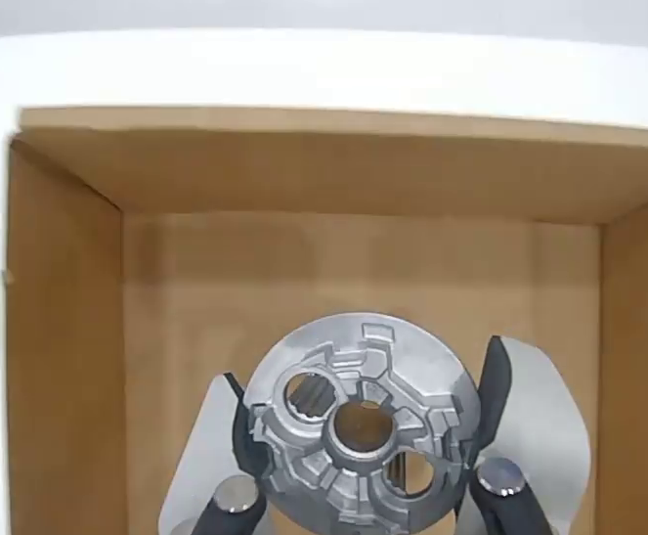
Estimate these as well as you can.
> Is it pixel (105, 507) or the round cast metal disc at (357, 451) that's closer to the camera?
round cast metal disc at (357, 451)
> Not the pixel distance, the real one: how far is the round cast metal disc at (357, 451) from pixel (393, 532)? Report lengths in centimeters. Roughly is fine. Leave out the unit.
2
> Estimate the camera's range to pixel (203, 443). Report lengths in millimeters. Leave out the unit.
98
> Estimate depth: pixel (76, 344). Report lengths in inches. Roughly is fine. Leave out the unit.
7
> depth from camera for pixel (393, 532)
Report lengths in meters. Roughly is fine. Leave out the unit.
0.10
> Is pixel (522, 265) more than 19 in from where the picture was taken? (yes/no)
no
